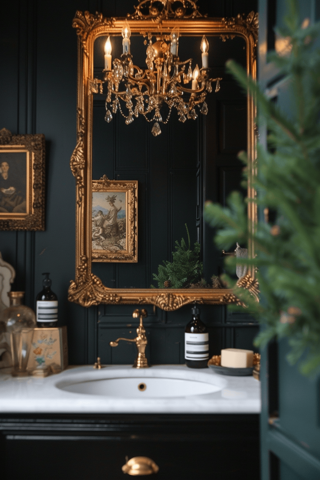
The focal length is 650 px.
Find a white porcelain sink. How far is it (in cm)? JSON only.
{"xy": [144, 383], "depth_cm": 186.2}
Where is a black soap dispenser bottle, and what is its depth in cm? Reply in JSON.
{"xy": [196, 341], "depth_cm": 187.5}
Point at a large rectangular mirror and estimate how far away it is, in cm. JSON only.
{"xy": [160, 158], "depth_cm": 195.8}
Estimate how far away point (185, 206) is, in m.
1.96
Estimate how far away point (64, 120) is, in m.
2.00
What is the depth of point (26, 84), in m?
2.00
